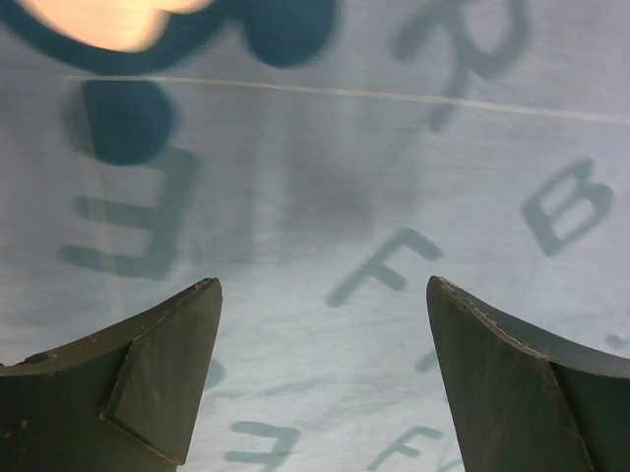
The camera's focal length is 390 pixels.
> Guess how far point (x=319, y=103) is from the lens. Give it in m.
about 0.14m
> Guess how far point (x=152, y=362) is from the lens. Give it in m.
about 0.09m
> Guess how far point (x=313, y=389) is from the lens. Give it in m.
about 0.22m
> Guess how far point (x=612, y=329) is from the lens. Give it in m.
about 0.28m
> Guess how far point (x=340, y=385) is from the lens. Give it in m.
about 0.23m
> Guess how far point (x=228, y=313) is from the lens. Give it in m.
about 0.18m
